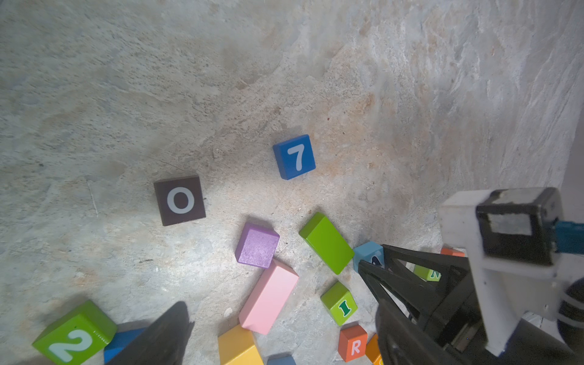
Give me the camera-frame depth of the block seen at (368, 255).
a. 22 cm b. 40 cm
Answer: a. 22 cm
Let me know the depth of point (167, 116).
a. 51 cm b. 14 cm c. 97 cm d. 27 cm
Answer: b. 14 cm
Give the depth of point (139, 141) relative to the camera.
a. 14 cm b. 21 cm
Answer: a. 14 cm
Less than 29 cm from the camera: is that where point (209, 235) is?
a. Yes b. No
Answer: a. Yes
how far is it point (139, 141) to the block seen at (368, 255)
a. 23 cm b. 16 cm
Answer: a. 23 cm
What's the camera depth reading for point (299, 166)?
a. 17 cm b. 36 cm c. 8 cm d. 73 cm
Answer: a. 17 cm
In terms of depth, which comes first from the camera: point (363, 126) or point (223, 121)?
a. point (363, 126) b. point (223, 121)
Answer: b. point (223, 121)
